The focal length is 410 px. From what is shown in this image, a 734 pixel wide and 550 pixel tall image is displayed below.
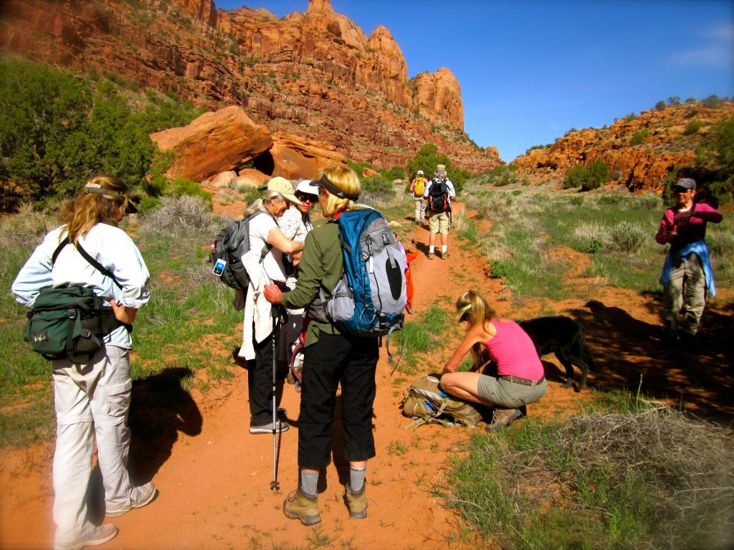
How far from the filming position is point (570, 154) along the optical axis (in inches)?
1687

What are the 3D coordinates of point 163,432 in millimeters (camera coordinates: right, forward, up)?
(-1826, 3676, -1417)

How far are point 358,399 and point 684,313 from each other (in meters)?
6.19

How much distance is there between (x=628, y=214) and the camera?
1477 cm

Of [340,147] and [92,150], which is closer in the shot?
[92,150]

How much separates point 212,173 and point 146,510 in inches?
791

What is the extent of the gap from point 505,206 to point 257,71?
56.9m

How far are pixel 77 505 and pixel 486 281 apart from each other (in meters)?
7.61

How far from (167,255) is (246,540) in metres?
6.30

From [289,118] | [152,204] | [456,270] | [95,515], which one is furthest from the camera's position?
[289,118]

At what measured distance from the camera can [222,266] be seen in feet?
11.4

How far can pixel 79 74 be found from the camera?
1190 inches

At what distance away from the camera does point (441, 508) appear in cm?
288

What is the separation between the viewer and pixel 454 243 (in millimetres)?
11992

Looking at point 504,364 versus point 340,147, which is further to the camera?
point 340,147

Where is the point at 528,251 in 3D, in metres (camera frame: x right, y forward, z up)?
(4.01, 10.14, 0.59)

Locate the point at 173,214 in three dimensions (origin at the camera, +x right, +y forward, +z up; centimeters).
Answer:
(-503, 1066, 159)

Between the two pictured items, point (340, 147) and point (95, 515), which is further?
point (340, 147)

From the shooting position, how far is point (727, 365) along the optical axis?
4922mm

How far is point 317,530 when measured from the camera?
2.72 meters

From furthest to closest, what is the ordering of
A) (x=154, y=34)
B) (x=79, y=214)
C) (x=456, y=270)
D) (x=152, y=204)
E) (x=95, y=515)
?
1. (x=154, y=34)
2. (x=152, y=204)
3. (x=456, y=270)
4. (x=95, y=515)
5. (x=79, y=214)

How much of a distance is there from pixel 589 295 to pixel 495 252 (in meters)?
2.46

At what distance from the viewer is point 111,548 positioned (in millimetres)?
2512
